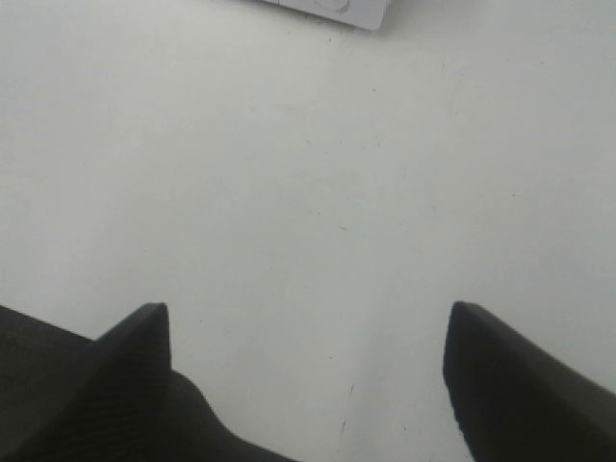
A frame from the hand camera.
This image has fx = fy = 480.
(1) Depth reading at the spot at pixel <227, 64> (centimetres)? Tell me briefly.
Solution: Approximately 44.2 cm.
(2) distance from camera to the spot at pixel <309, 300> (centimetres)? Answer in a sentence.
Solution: It's about 36.5 cm away.
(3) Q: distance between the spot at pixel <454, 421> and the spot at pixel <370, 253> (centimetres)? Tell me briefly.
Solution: About 13.1 cm.
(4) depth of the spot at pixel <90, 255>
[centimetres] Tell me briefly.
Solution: 37.9 cm, roughly.
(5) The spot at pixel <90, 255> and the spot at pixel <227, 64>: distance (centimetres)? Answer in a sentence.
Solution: It comes to 20.4 cm.
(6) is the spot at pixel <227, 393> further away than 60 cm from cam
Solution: no
